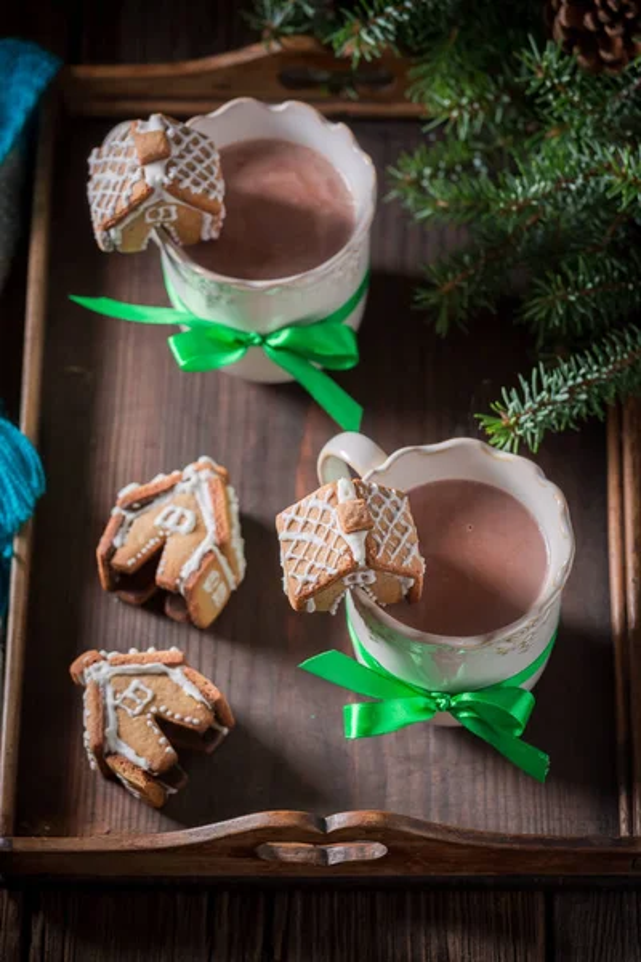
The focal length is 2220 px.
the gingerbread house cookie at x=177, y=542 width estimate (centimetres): 6.7
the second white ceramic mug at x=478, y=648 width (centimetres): 10.0
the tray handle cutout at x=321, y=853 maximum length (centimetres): 5.8
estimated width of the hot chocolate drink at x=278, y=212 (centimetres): 7.5
